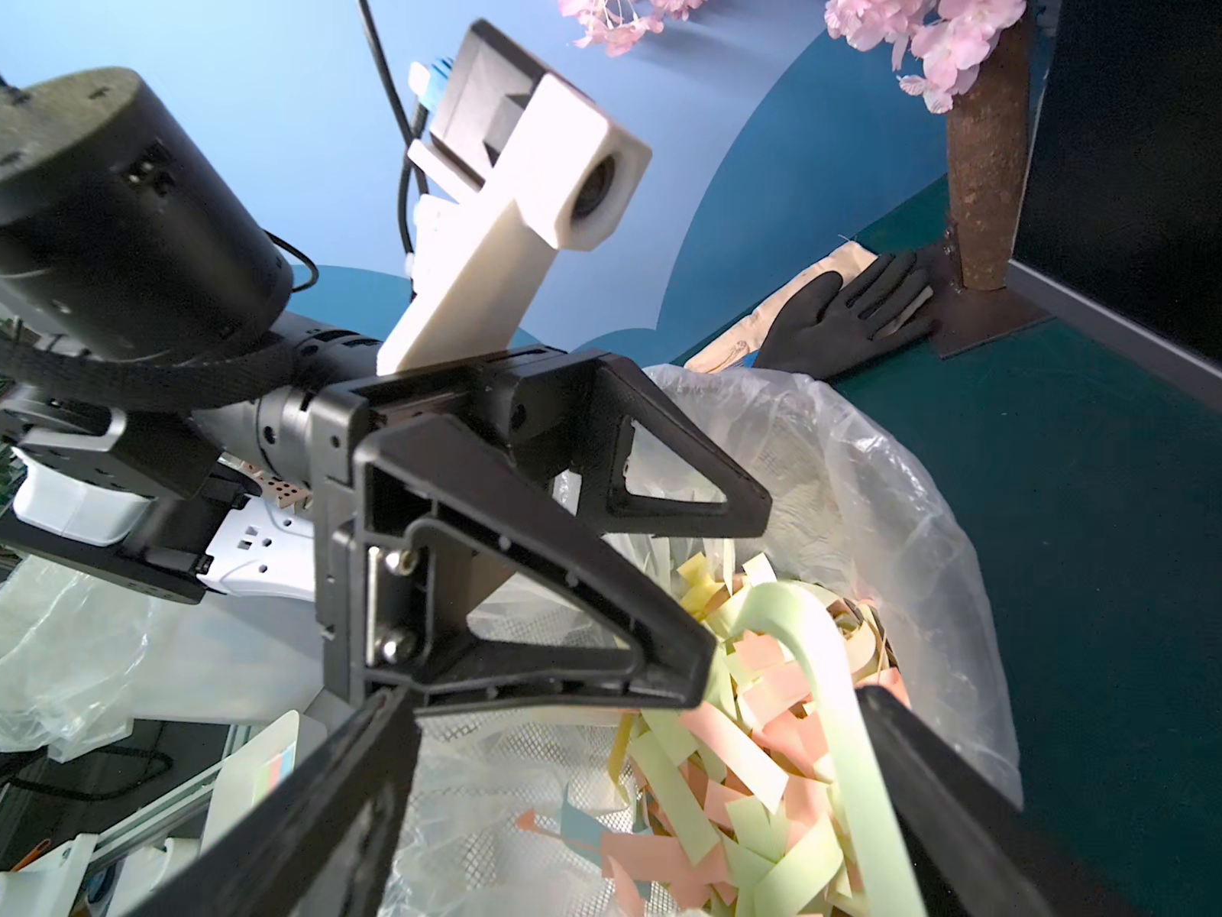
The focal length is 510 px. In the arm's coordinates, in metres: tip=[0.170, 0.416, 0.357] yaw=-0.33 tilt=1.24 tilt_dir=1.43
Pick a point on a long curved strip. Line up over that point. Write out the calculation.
Long curved strip: at (821, 675)
Where the gripper would land: (883, 865)
Gap right in the image ~ 0.034 m (as if seen from straight overhead; perspective puts the point's pixel left of the landing spot)
Gap up in the image ~ 0.009 m
Image right, in the arm's axes = (cos(yaw), sin(yaw)) = (cos(-0.33), sin(-0.33)) = (0.946, -0.324)
Image up, in the arm's axes = (-sin(yaw), cos(yaw)) = (0.324, 0.946)
Move = gap right * image right + gap up * image up = 0.034 * (0.946, -0.324) + 0.009 * (0.324, 0.946) = (0.035, -0.003) m
Target = tip + move = (0.170, 0.416) + (0.035, -0.003) = (0.205, 0.413) m
Distance to move = sqrt(0.035**2 + (-0.003)**2) = 0.035 m
Lined up before moving (within 0.02 m)? 0.035 >= 0.02, so no
